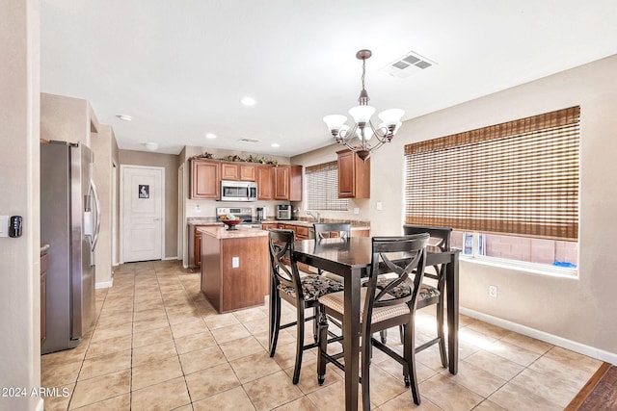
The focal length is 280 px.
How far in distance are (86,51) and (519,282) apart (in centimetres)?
435

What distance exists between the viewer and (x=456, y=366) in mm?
2070

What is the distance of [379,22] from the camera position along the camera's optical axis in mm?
1826

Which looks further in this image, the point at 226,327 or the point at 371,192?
the point at 371,192

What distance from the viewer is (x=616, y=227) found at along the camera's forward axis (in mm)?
2201

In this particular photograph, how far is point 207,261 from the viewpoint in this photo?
3.65 metres

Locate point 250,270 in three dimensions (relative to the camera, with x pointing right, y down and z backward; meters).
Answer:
(-0.71, 0.80, -3.40)

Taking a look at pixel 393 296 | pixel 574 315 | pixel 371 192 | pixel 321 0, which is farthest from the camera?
pixel 371 192

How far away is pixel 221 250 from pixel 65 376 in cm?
158

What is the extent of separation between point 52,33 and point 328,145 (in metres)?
4.20

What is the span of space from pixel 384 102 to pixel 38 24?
2924 millimetres

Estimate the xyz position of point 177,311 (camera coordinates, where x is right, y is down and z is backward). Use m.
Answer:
(-1.53, 1.24, -3.27)

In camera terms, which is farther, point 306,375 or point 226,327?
point 226,327

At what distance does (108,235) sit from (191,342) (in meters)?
2.60

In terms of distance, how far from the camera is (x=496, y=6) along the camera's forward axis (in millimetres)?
1688

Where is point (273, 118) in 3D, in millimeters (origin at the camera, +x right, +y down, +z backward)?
(-493, -1215, -3908)

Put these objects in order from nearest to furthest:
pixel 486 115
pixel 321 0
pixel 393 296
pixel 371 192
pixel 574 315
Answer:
1. pixel 321 0
2. pixel 393 296
3. pixel 574 315
4. pixel 486 115
5. pixel 371 192

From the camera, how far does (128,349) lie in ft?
7.85

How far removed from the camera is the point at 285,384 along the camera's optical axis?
1935 mm

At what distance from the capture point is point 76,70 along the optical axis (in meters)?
2.51

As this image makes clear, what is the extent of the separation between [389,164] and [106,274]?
4524 mm

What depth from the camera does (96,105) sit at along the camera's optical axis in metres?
3.38

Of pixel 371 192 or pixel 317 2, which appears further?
pixel 371 192
